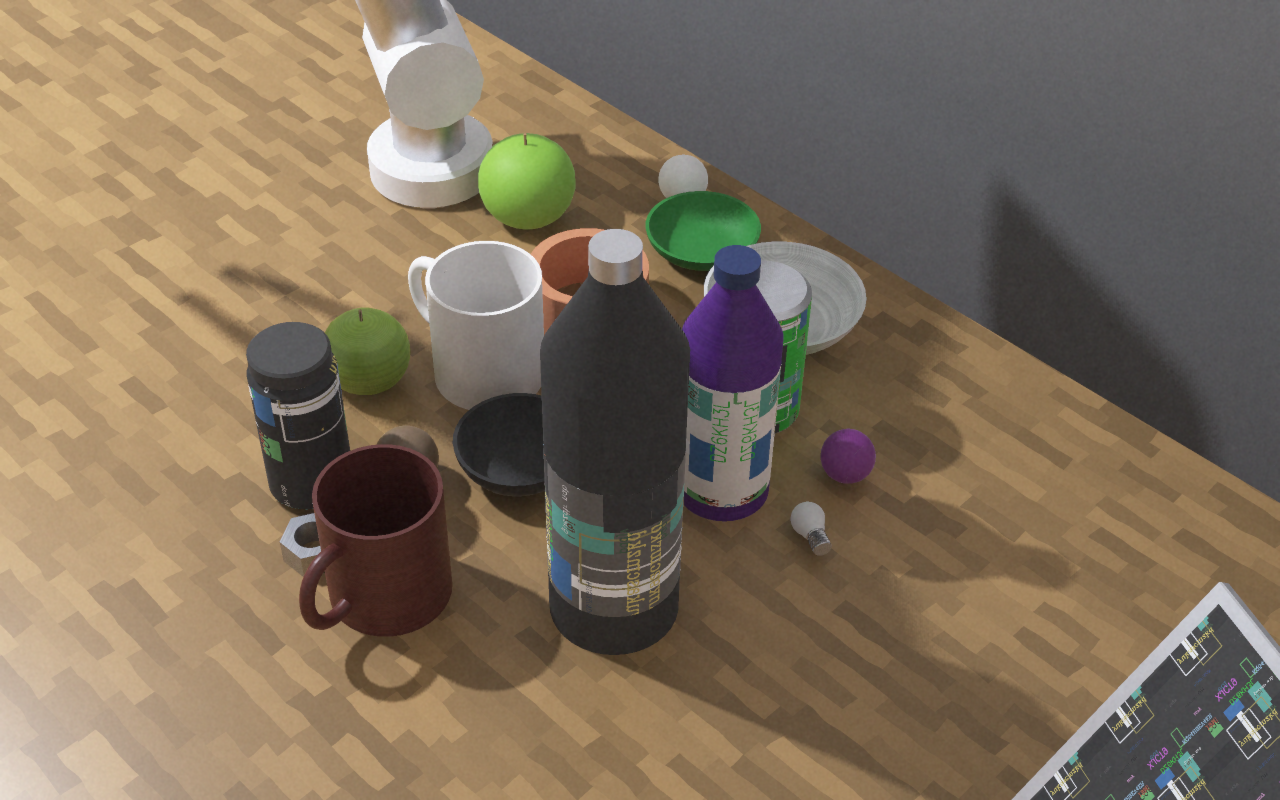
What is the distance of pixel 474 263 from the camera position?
1.293m

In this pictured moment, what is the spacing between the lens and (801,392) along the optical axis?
127.6 centimetres

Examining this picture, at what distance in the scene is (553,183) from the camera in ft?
4.603

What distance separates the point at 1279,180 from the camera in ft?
4.424

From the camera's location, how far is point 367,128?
1552 mm

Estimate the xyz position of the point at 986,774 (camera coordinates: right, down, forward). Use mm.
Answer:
(216, 234, 1064)

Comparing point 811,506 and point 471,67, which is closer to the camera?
point 811,506

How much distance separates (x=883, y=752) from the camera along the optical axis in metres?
1.075

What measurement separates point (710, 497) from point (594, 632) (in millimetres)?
143

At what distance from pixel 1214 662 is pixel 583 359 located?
1.259 feet

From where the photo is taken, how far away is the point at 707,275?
4.439 feet

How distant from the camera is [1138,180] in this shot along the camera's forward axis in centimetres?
145.0

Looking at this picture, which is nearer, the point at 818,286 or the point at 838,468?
the point at 838,468

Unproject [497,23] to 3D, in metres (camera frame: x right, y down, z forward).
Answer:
(-0.170, -0.448, 2.027)

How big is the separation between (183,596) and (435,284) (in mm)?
294

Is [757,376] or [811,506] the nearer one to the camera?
[757,376]

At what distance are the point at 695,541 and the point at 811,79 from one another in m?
0.650

